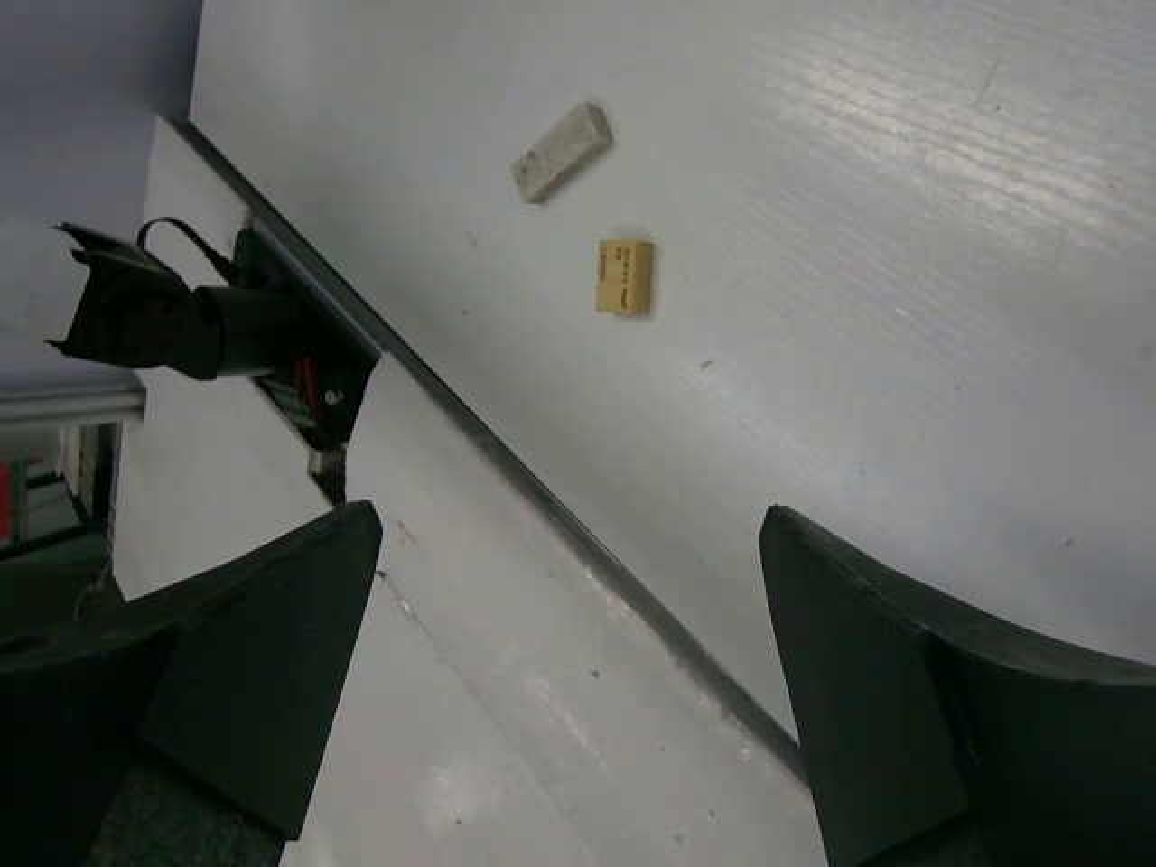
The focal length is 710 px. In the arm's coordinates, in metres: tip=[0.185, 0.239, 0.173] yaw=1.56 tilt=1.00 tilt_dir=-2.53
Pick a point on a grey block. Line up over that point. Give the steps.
Grey block: pixel (562, 152)
Going straight down, the gripper lands at: (860, 444)
Offset right in the image ≈ -0.138 m
Offset up in the image ≈ 0.126 m
Image right, in the arm's axes = (cos(yaw), sin(yaw)) = (cos(1.56), sin(1.56)) = (0.011, 1.000)
Image up, in the arm's axes = (-sin(yaw), cos(yaw)) = (-1.000, 0.011)
Move = offset right × image right + offset up × image up = -0.138 × (0.011, 1.000) + 0.126 × (-1.000, 0.011) = (-0.128, -0.137) m
Target = tip + move = (0.185, 0.239) + (-0.128, -0.137) = (0.057, 0.102) m
Distance to move = √((-0.128)² + (-0.137)²) = 0.187 m
Lined up before moving (within 0.02 m)? 0.187 ≥ 0.02, so no
